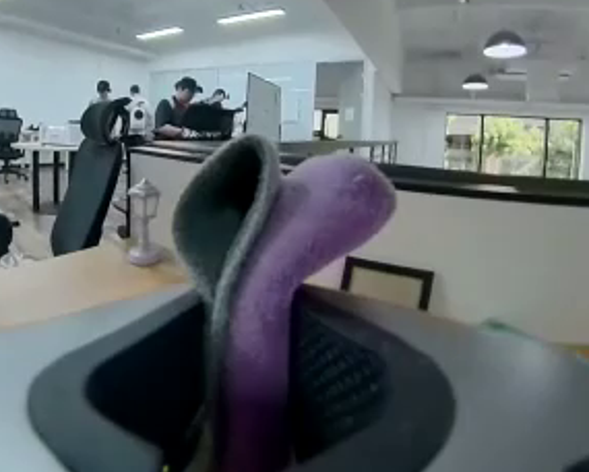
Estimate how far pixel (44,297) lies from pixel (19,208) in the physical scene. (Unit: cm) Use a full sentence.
Measured in 3D, the distance from pixel (19,208) to pixel (44,297) is 335.2 cm.

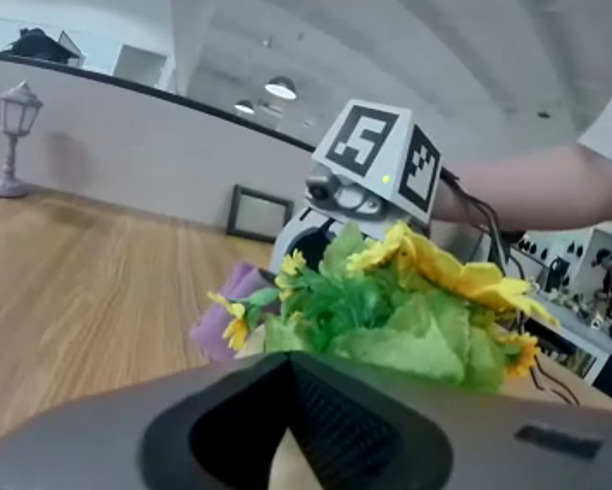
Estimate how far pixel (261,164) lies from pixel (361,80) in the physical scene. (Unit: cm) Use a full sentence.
Measured in 3D, the distance from pixel (361,80) to pixel (261,164) is 525.9 cm.

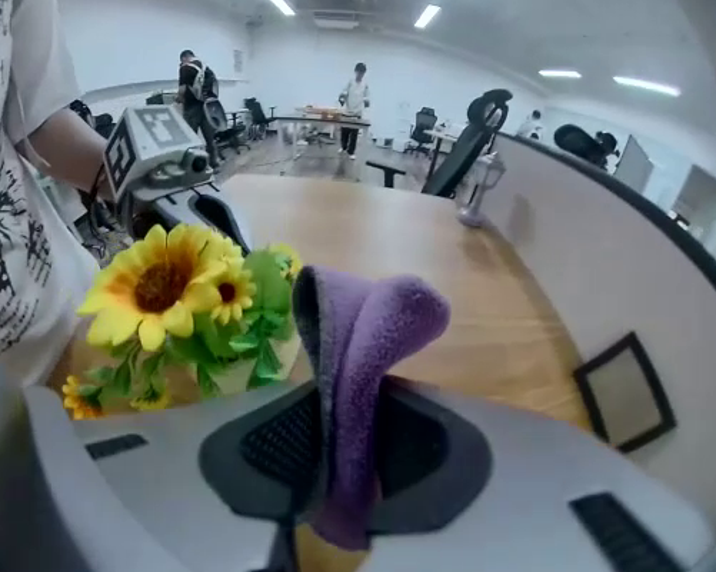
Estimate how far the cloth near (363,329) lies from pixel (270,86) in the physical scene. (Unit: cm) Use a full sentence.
Measured in 3D, the distance from pixel (270,86) to the cloth near (363,329) is 559.3 cm.

